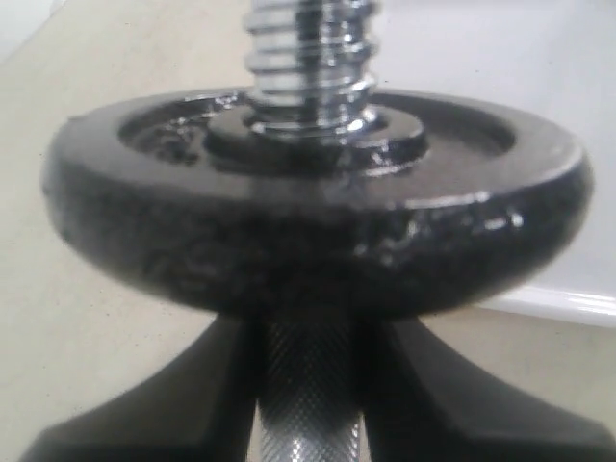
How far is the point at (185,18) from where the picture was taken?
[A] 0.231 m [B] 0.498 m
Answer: B
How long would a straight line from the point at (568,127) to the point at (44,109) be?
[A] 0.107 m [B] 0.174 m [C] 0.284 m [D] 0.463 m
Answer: D
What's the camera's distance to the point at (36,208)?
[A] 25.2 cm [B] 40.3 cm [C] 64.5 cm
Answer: B
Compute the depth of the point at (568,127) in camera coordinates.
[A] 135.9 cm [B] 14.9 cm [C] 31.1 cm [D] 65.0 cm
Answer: C
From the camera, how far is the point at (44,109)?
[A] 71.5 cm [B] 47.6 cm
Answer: B
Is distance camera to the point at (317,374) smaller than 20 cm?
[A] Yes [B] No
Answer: A
